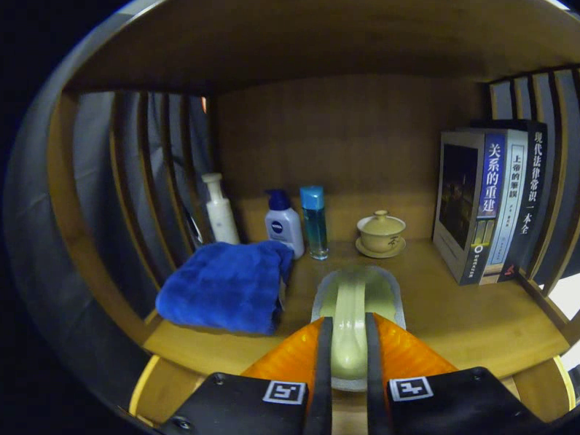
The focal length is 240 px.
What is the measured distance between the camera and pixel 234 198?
51.1 cm

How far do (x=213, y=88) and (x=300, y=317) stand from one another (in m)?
0.460

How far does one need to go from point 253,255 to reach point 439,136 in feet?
1.310

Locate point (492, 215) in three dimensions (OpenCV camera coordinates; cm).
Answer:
(25.2, -0.5, 22.1)

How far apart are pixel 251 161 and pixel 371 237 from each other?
28.8cm

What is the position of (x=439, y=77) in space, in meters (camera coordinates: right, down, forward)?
(0.257, -0.312, 0.307)

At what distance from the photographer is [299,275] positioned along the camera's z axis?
389 mm

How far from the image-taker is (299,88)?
39.0cm

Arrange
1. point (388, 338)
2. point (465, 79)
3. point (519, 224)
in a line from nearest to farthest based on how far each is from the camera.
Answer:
point (388, 338)
point (519, 224)
point (465, 79)

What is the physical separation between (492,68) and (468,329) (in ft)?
1.455

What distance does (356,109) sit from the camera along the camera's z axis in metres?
0.381

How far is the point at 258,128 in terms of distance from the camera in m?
0.440

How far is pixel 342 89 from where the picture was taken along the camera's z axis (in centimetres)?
37.2

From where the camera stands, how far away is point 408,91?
340mm

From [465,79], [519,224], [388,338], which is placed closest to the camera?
[388,338]

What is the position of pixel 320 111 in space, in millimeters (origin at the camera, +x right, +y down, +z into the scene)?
(46, -225, 398)

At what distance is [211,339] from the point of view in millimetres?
260

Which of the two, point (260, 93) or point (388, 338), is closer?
point (388, 338)

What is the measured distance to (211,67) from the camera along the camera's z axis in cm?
26.2

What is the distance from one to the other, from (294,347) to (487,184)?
0.287 metres

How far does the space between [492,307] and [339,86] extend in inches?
19.12

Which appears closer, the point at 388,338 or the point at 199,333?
the point at 388,338

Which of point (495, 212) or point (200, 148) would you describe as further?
point (200, 148)
